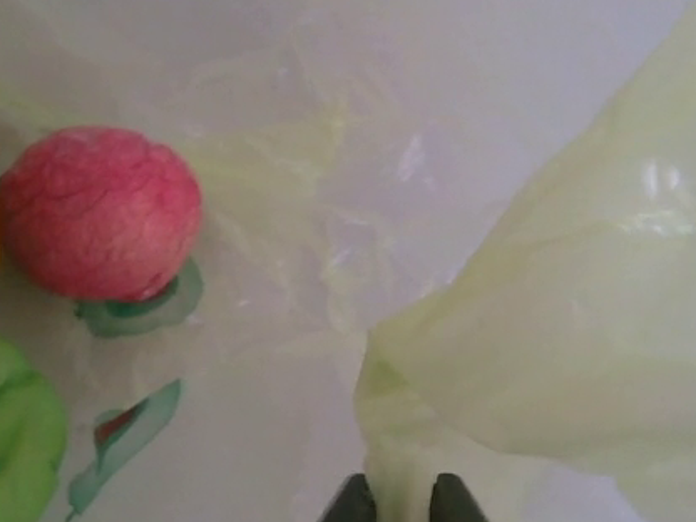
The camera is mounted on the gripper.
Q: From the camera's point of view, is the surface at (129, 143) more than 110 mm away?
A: yes
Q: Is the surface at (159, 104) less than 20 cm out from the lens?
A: no
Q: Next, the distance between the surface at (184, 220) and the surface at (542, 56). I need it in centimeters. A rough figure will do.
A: It's about 29 cm.
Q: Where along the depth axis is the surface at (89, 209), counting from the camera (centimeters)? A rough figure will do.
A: The depth is 21 cm.
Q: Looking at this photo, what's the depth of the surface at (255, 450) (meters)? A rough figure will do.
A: Depth: 0.28 m.
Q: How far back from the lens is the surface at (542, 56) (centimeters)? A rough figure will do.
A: 43 cm, roughly.
